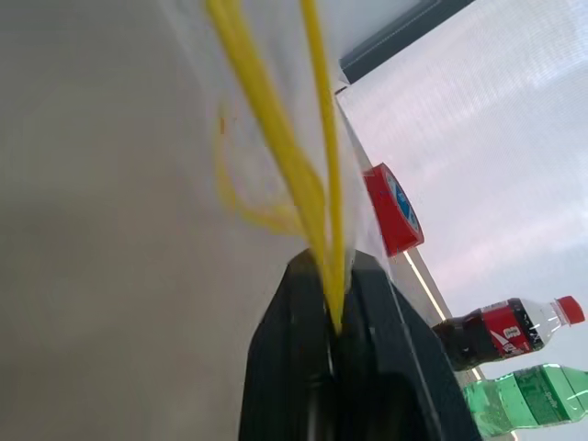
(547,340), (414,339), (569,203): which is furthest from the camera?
(569,203)

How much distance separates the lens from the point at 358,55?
2.806 ft

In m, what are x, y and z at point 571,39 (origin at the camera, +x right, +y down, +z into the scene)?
(0.535, -0.342, 0.673)

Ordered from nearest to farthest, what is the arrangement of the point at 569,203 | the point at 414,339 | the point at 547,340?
the point at 414,339 → the point at 547,340 → the point at 569,203

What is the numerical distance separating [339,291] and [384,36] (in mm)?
900

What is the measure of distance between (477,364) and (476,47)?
64.5cm

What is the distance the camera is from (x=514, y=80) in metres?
0.710

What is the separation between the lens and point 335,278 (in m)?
0.069

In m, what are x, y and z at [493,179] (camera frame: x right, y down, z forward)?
(0.421, -0.082, 0.732)

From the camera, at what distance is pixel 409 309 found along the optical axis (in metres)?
0.067

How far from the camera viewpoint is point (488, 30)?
730 mm

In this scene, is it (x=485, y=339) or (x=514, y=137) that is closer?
(x=485, y=339)

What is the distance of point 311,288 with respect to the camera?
0.069 meters

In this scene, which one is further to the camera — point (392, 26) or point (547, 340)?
point (392, 26)

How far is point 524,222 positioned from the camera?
70.9cm

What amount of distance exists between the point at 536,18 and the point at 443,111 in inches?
9.20

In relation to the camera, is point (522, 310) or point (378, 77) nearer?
point (522, 310)

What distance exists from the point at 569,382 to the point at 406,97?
620 millimetres

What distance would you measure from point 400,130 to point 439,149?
98 mm

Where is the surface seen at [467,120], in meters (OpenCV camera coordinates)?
(0.376, -0.208, 0.752)

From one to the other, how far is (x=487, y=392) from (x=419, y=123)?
0.565 metres

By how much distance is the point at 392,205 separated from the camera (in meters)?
0.404

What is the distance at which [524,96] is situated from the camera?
70.4 cm
